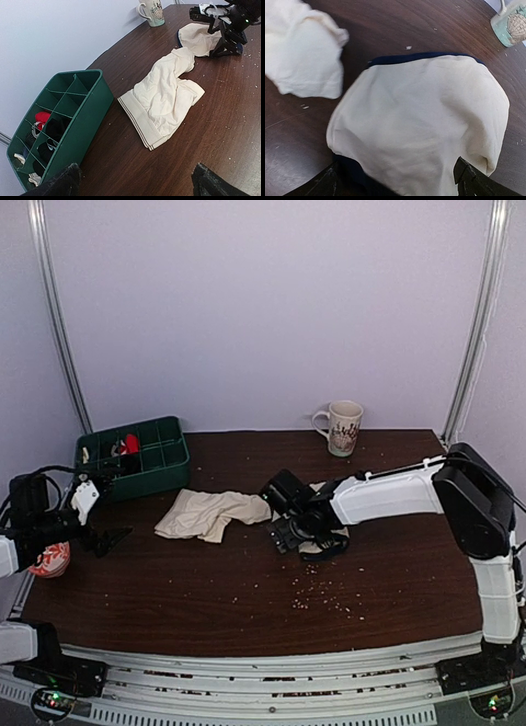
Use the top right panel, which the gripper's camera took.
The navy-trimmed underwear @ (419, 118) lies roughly 1.7 inches from the fingertips.
